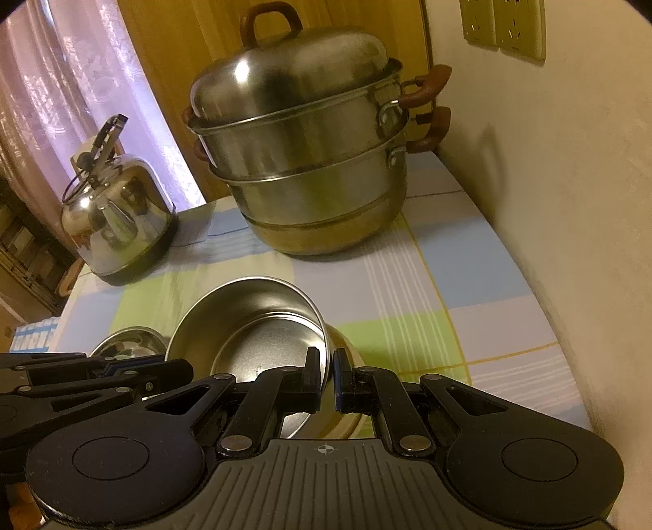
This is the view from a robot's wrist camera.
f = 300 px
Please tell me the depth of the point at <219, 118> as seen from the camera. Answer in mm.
285 millimetres
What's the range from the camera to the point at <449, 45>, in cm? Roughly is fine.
34 centimetres
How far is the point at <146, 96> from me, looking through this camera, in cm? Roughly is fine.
107 centimetres
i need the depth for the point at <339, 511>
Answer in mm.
39 millimetres
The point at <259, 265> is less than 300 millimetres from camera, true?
no
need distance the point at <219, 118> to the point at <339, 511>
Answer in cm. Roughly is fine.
35 centimetres
